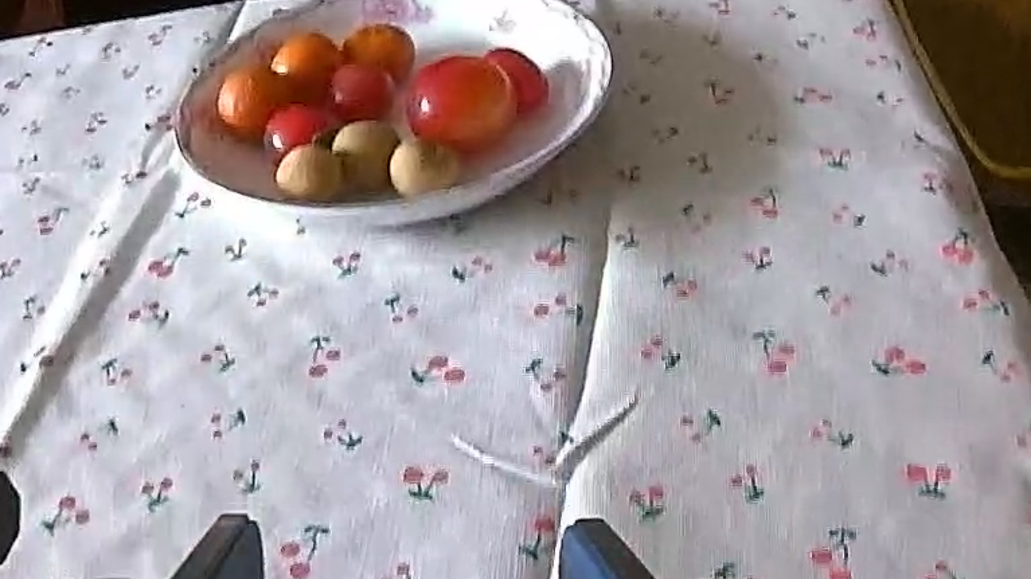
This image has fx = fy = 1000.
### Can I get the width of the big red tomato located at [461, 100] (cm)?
4 centimetres

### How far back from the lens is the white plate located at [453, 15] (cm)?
About 46 centimetres from the camera.

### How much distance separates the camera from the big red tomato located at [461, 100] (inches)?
Around 15 inches.

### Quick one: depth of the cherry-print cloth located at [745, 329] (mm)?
Roughly 320 millimetres from the viewpoint.

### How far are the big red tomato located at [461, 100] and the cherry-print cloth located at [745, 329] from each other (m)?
~0.14 metres

